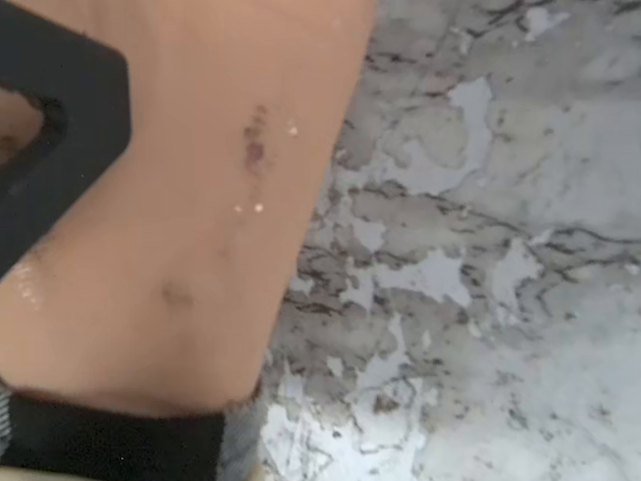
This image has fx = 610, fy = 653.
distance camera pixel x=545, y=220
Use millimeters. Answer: About 150 millimeters
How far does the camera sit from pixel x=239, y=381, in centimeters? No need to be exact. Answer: About 11 centimeters
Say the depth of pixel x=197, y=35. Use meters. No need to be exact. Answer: About 0.10 meters
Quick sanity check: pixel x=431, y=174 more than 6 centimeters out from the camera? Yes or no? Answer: Yes
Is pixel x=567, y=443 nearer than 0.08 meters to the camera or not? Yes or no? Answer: No
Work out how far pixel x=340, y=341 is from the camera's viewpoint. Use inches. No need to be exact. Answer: About 6 inches
